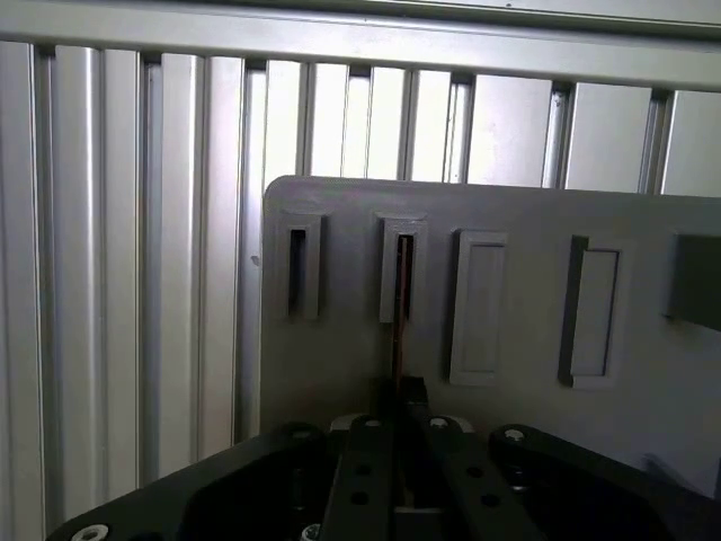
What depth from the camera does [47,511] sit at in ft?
0.62

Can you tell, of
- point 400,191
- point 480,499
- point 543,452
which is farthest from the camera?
point 400,191

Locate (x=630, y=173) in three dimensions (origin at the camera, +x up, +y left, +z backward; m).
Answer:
(0.040, -0.106, -0.174)

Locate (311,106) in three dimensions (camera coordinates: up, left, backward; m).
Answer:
(0.065, 0.019, -0.170)

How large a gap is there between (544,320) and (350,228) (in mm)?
84

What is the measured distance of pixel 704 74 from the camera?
17.1 cm

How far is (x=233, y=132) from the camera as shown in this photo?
6.71 inches

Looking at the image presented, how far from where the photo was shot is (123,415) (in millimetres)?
183

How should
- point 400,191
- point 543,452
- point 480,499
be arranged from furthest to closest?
point 400,191 > point 543,452 > point 480,499

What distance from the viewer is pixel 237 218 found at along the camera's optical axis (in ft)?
0.57

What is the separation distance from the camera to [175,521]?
0.256 feet

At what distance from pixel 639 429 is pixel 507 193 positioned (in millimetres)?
113

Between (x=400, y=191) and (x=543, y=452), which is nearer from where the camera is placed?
(x=543, y=452)

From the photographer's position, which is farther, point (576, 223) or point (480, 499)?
point (576, 223)

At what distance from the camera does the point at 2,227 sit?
17.3 centimetres

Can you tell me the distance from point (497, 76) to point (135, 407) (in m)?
0.20

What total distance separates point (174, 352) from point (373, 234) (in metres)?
0.09

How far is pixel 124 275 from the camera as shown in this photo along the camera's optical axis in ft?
0.58

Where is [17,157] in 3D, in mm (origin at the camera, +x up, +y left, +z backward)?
(46, 133, -170)

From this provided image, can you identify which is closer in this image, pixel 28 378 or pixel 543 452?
pixel 543 452

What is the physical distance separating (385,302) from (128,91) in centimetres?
12.6

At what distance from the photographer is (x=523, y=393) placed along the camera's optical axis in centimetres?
17.7

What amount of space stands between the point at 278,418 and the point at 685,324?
0.546ft
